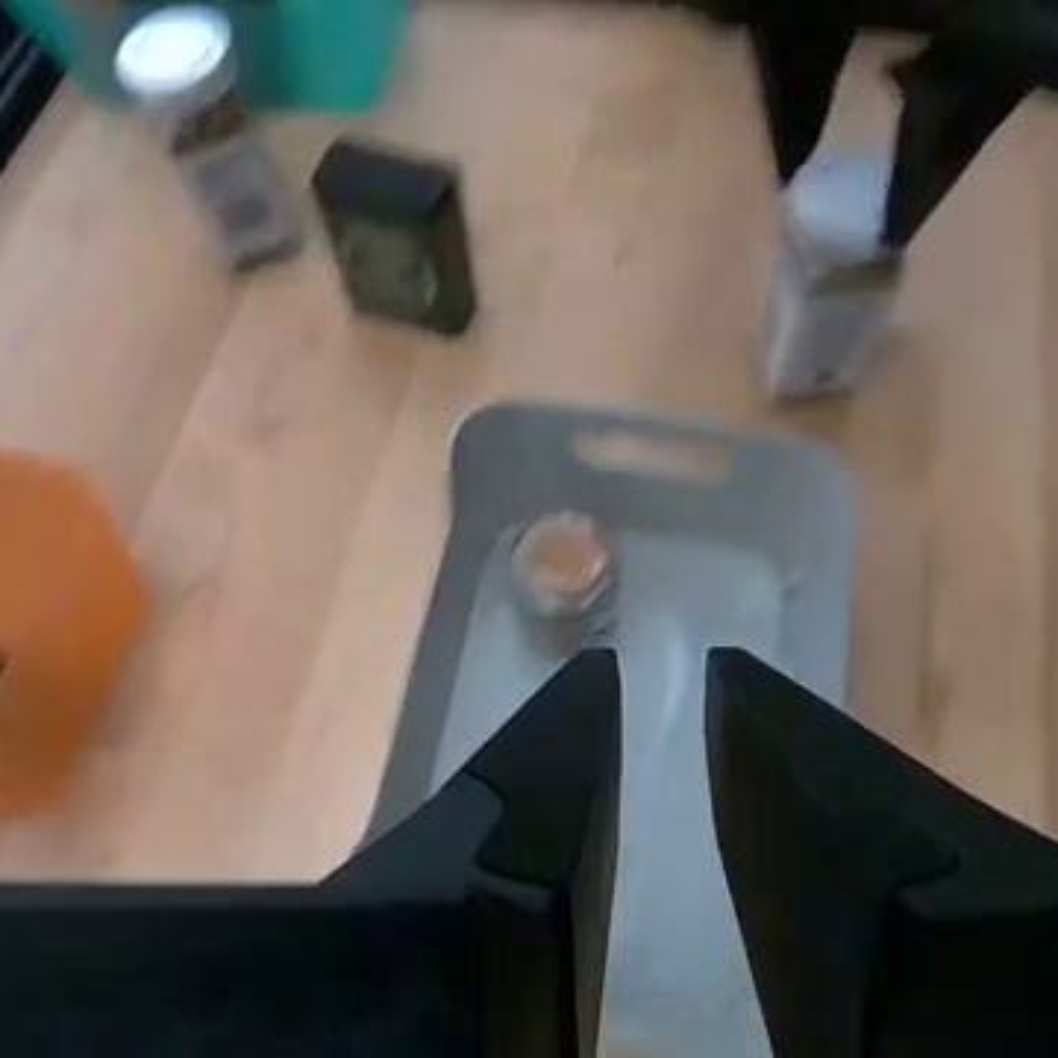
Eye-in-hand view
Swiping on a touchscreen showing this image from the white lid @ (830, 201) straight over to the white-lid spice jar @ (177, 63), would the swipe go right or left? left
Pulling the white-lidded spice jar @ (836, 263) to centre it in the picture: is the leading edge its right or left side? left
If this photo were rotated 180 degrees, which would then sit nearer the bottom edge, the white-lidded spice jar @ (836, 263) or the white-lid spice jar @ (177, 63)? the white-lid spice jar
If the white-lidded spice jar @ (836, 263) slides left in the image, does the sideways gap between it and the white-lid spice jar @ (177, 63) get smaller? yes
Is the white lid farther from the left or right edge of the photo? left
